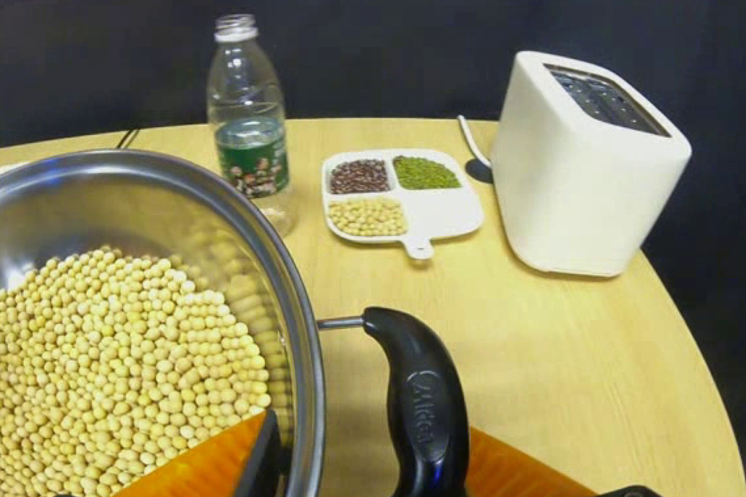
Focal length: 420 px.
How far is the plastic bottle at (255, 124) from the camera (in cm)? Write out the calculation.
Actual size ≈ 5.4 cm
Edge pixels: (212, 129), (284, 122)
Size in pixels = sqrt((284 - 212)^2 + (129 - 122)^2) = 72 px
Depth = focal length * actual size / size in pixels = 420 * 5.4 / 72 = 31.5 cm
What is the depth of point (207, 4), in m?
0.472
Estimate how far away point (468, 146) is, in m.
0.523
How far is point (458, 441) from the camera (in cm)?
9.8
